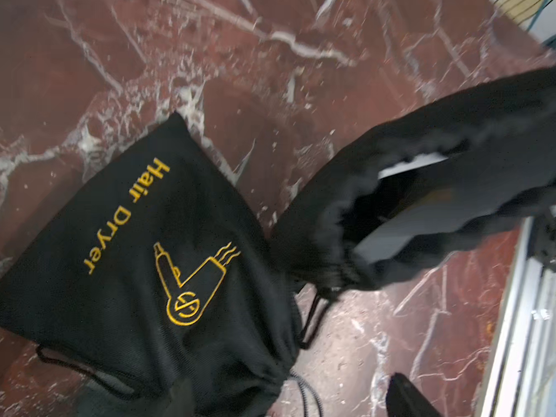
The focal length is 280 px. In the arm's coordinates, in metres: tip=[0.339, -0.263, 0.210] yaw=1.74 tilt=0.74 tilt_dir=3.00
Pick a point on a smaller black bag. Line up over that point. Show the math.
Smaller black bag: at (150, 259)
Going straight down, the gripper lands at: (249, 339)
Gap right in the picture ≈ -0.070 m
Gap up in the picture ≈ 0.053 m
Picture right, in the arm's axes = (cos(yaw), sin(yaw)) = (cos(1.74), sin(1.74)) = (-0.168, 0.986)
Picture up, in the arm's axes = (-sin(yaw), cos(yaw)) = (-0.986, -0.168)
Move = gap right × picture right + gap up × picture up = -0.070 × (-0.168, 0.986) + 0.053 × (-0.986, -0.168) = (-0.040, -0.078) m
Target = tip + move = (0.339, -0.263) + (-0.040, -0.078) = (0.299, -0.341) m
Length of the move = √((-0.040)² + (-0.078)²) = 0.088 m
Lined up before the move (within 0.02 m)? 0.088 ≥ 0.02, so no
